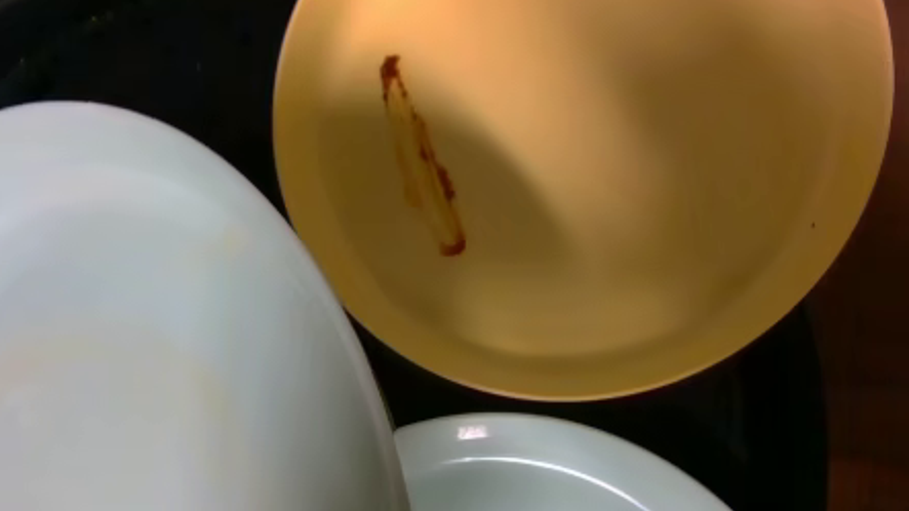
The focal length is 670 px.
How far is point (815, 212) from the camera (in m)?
0.20
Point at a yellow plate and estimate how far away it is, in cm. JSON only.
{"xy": [581, 163], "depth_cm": 22.9}
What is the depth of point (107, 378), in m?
0.15
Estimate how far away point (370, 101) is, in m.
0.24
